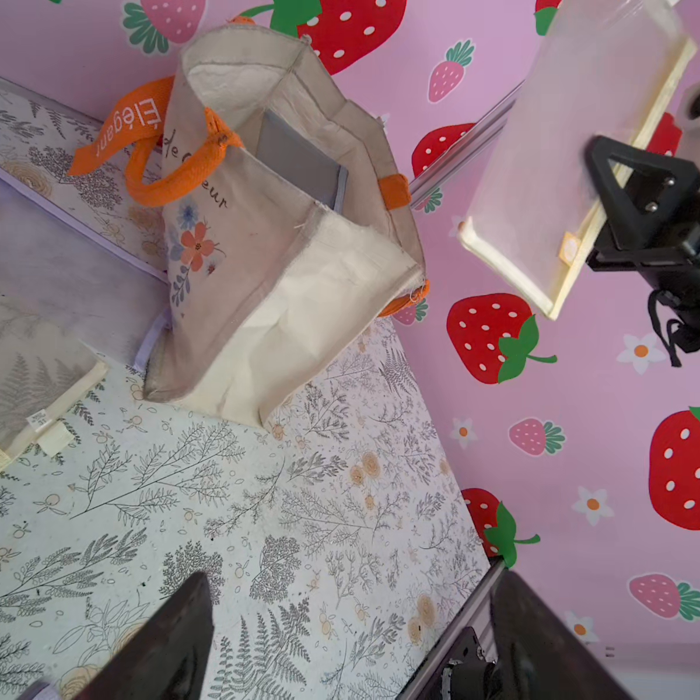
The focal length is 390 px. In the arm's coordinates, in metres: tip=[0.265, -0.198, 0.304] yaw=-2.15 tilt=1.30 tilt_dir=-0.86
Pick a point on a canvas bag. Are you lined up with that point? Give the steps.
Canvas bag: pixel (284, 273)
Spot straight below the gripper: (39, 674)
Gap right in the picture ≈ 0.019 m
Gap up in the picture ≈ 0.229 m
Picture right, in the arm's axes = (cos(yaw), sin(yaw)) = (cos(-2.15), sin(-2.15)) = (-0.547, -0.837)
Picture up, in the arm's axes = (-sin(yaw), cos(yaw)) = (0.837, -0.547)
Move = gap right * picture right + gap up * picture up = 0.019 * (-0.547, -0.837) + 0.229 * (0.837, -0.547) = (0.181, -0.141) m
Goal = tip + move = (0.265, -0.198) + (0.181, -0.141) = (0.446, -0.339) m
Distance to move = sqrt(0.181^2 + (-0.141)^2) = 0.229 m
Lined up (within 0.02 m)? 0.229 >= 0.02, so no
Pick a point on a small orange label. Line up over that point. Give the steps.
Small orange label: pixel (136, 118)
Spot straight below the gripper: (39, 674)
Gap right in the picture ≈ -0.125 m (measured in the arm's xy plane; from this camera angle, the point appears right of the landing spot)
Gap up in the picture ≈ 0.377 m
Picture right, in the arm's axes = (cos(yaw), sin(yaw)) = (cos(-2.15), sin(-2.15)) = (-0.547, -0.837)
Picture up, in the arm's axes = (-sin(yaw), cos(yaw)) = (0.837, -0.547)
Move = gap right * picture right + gap up * picture up = -0.125 * (-0.547, -0.837) + 0.377 * (0.837, -0.547) = (0.384, -0.102) m
Goal = tip + move = (0.265, -0.198) + (0.384, -0.102) = (0.649, -0.300) m
Distance to move = sqrt(0.384^2 + (-0.102)^2) = 0.397 m
Already lined up (within 0.02 m)? 0.397 >= 0.02, so no
